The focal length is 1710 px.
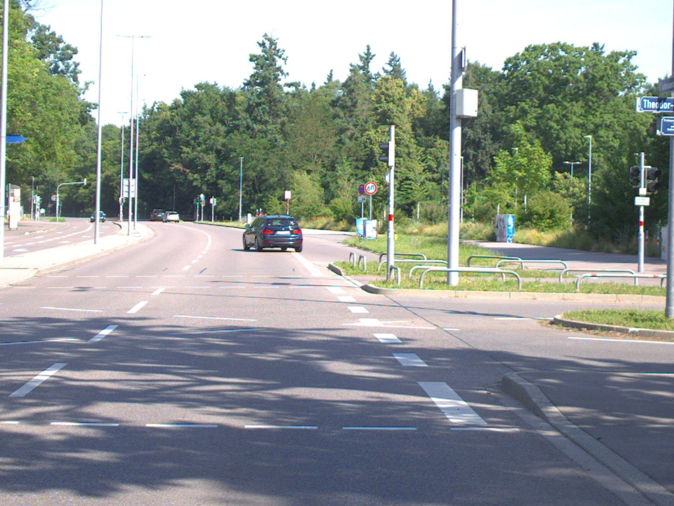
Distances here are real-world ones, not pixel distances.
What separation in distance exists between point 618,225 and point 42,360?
52.6m

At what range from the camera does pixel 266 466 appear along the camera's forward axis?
1027 centimetres

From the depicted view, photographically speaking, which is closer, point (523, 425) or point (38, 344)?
point (523, 425)

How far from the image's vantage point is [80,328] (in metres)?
21.9

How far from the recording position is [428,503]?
29.6ft

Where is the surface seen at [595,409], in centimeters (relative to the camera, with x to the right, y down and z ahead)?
(196, 118, 1304)

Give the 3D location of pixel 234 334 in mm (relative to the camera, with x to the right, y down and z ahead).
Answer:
(-1272, 1003, 21217)

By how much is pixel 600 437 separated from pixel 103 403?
13.2ft

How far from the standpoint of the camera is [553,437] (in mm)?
11849

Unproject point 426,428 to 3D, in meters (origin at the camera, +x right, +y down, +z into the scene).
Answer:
(0.63, 1.22, 12.06)

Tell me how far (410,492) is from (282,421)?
3.31m

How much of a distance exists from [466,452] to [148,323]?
12.4 metres

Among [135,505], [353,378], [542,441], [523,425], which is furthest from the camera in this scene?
[353,378]

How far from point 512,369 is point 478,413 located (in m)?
3.72

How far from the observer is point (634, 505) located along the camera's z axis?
9.05 m

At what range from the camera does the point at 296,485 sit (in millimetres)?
9494

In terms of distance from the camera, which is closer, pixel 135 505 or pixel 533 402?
pixel 135 505

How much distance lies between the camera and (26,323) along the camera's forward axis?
900 inches

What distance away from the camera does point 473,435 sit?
11844mm

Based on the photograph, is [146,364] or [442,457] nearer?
[442,457]

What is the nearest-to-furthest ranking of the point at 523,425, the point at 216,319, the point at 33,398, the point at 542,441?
the point at 542,441, the point at 523,425, the point at 33,398, the point at 216,319

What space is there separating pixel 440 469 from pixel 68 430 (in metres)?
2.86

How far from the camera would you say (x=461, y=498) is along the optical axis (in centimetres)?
923
